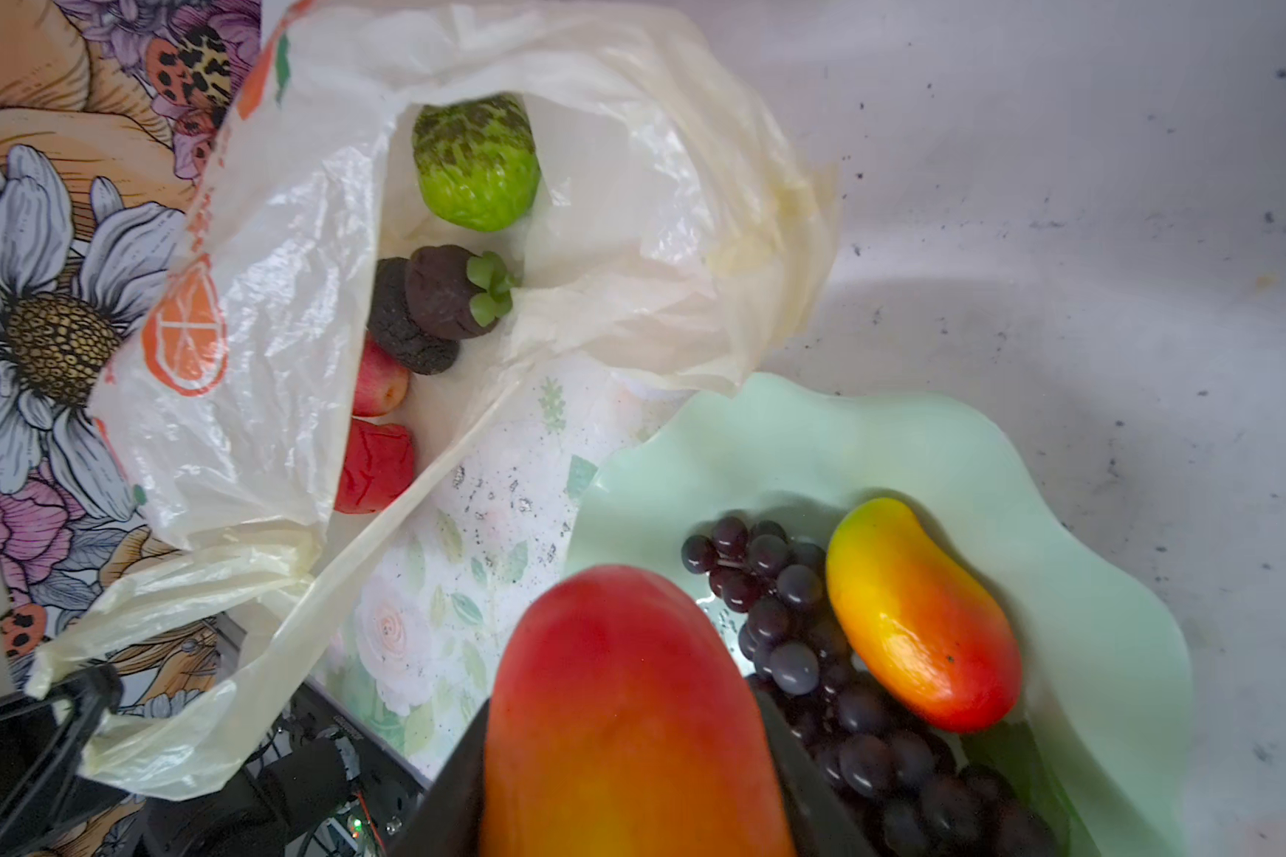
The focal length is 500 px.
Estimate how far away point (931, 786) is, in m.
0.074
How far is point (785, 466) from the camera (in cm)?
23.2
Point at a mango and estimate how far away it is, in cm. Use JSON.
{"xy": [925, 624], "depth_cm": 17.7}
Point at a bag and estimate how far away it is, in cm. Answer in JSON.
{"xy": [664, 160], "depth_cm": 11.6}
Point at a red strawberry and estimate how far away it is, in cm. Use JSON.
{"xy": [379, 467], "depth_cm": 36.3}
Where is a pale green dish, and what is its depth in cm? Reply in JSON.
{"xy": [782, 452], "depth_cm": 22.3}
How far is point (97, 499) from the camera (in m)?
0.523
